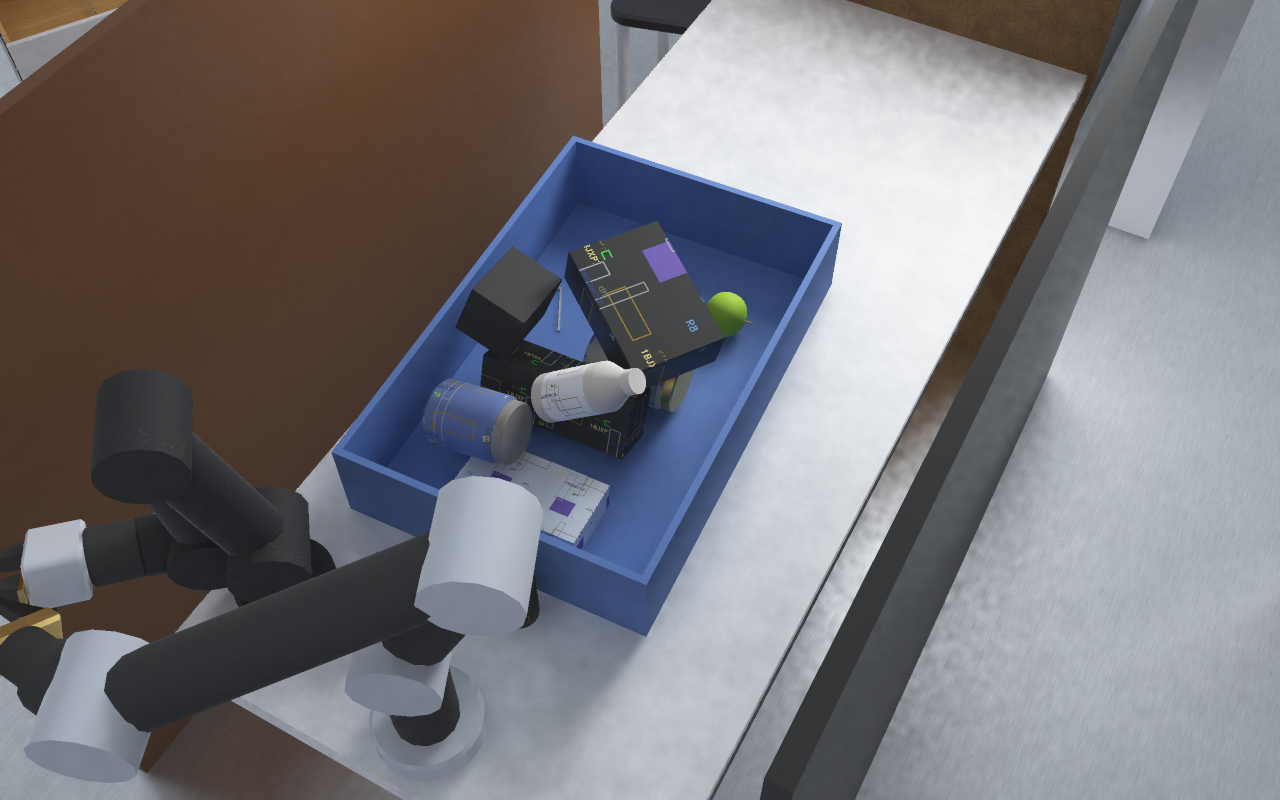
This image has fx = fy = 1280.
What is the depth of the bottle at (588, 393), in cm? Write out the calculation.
True size ≈ 5.7 cm
Opposite edges: (583, 365), (593, 414)
Size in the image = √((593 − 583)² + (414 − 365)²) = 50 px
Depth = focal length × true size ÷ size in the image = 1280 × 5.7 ÷ 50 = 145.9 cm
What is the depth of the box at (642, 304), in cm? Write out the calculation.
True size ≈ 19.1 cm
Opposite edges: (607, 238), (679, 374)
Size in the image = √((679 − 607)² + (374 − 238)²) = 154 px
Depth = focal length × true size ÷ size in the image = 1280 × 19.1 ÷ 154 = 158.8 cm
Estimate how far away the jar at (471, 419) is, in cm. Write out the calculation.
True size ≈ 12.8 cm
Opposite edges: (426, 405), (529, 438)
Size in the image = √((529 − 426)² + (438 − 405)²) = 108 px
Depth = focal length × true size ÷ size in the image = 1280 × 12.8 ÷ 108 = 151.7 cm
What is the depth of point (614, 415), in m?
1.541
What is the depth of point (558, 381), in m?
1.484
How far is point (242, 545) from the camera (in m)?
1.334
